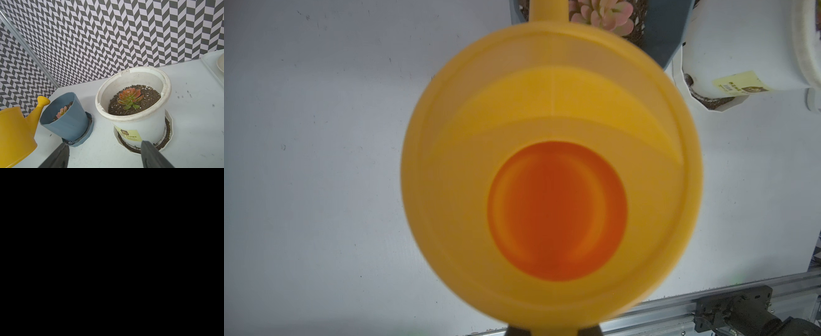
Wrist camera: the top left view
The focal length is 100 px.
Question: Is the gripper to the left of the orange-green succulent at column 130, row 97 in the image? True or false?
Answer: true

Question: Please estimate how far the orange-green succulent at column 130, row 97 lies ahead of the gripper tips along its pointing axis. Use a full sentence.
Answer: Along where the gripper points, the separation between its tips and the orange-green succulent at column 130, row 97 is 14.5 centimeters.

